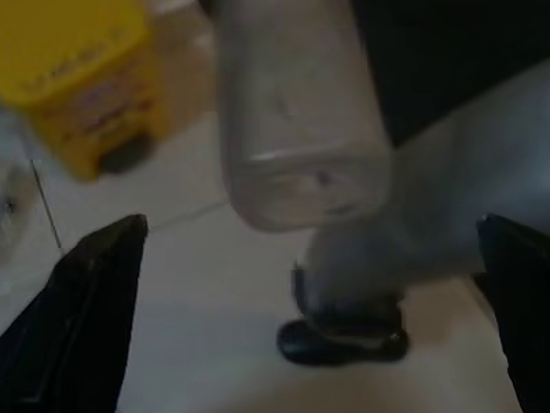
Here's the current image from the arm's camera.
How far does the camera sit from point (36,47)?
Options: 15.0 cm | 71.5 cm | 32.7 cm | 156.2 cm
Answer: 71.5 cm
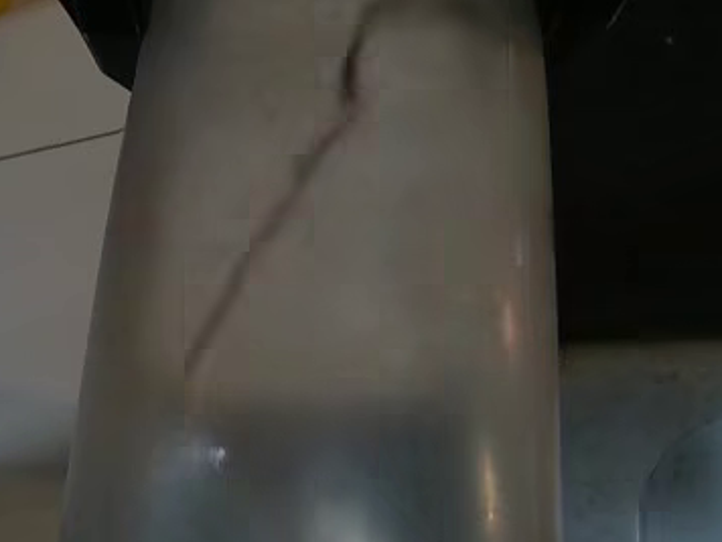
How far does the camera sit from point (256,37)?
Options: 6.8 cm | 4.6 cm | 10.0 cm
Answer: 6.8 cm
